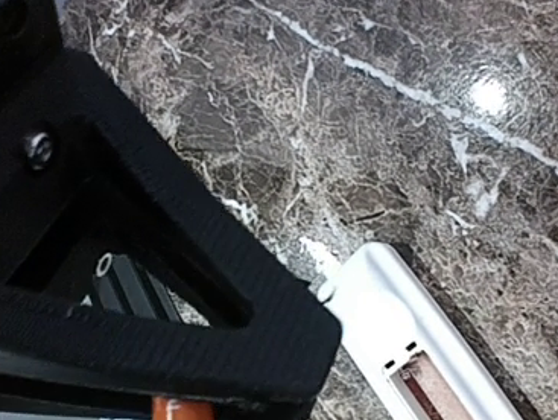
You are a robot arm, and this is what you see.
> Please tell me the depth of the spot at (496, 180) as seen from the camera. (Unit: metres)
0.232 metres
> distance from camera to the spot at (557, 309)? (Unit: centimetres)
20.6 centimetres
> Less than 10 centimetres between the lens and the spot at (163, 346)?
Yep
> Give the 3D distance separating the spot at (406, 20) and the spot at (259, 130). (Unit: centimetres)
11.3 centimetres
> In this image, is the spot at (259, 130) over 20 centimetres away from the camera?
Yep
